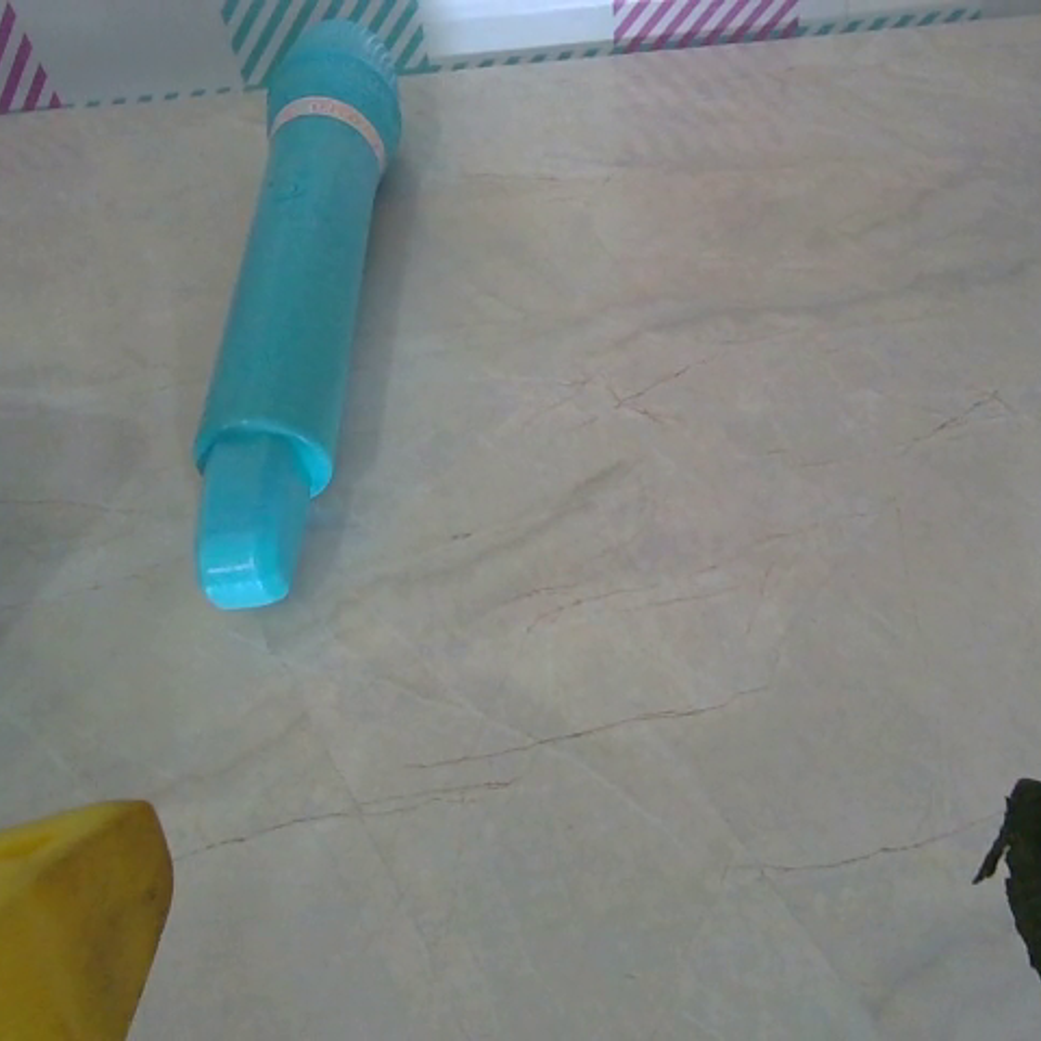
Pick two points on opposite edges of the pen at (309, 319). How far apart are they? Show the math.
Physical span ~ 3.1 cm
Opposite edges: (233, 304), (354, 329)
Span in pixels = sqrt((354 - 233)**2 + (329 - 304)**2) = 124 px
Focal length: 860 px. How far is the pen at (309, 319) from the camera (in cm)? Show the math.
Depth = focal length * physical span / span in pixels = 860 * 3.1 / 124 = 21.5 cm
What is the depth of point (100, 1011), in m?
0.082
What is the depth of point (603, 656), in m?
0.183
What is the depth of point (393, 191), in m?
0.310
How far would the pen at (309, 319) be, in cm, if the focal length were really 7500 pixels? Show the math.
Depth = focal length * physical span / span in pixels = 7500 * 3.1 / 124 = 187.5 cm
